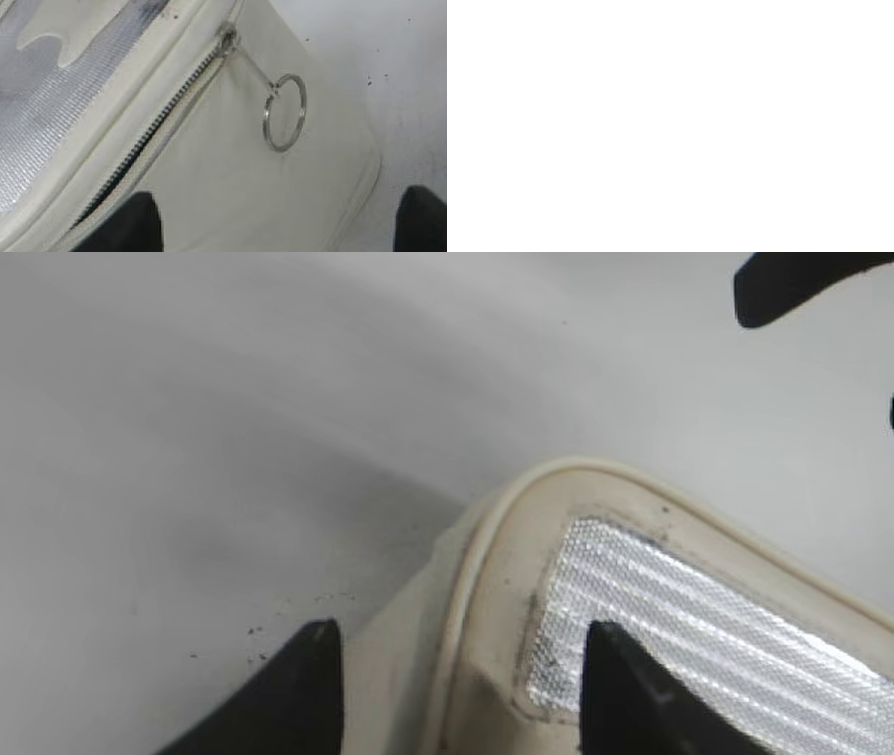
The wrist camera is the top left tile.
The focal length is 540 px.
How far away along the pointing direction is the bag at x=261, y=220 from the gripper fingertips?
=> Estimated 10.5 cm.
